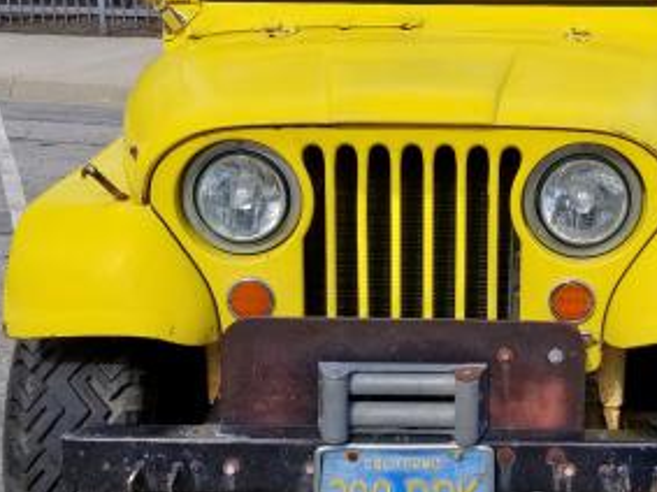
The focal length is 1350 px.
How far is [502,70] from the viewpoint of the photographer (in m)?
3.11

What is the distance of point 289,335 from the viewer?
283 centimetres

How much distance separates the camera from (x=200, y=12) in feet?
13.4

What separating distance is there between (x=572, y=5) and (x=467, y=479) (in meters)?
1.77

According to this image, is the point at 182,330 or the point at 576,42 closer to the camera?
the point at 182,330

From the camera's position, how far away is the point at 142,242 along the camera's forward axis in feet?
9.82

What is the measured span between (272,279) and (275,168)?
0.25 m

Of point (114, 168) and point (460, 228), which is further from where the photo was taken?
point (114, 168)

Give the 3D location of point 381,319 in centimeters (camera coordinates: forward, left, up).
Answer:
(287, -11, -15)

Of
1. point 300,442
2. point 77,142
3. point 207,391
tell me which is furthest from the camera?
point 77,142

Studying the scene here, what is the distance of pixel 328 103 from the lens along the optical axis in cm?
288

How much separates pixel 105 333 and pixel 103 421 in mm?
226

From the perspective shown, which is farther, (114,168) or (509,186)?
(114,168)

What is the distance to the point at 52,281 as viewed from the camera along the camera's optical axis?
118 inches

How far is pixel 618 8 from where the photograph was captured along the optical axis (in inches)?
157

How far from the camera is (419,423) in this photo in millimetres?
2775

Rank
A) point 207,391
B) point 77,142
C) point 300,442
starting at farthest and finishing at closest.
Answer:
point 77,142 → point 207,391 → point 300,442

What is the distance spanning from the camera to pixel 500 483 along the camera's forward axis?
9.07 ft

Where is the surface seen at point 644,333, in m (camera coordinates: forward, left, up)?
(2.86, -0.68, -0.19)

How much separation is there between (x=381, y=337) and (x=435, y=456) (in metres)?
0.26

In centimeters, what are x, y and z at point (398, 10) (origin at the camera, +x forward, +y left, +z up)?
(397, -21, 70)

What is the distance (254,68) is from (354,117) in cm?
45

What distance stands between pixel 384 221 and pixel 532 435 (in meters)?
0.57
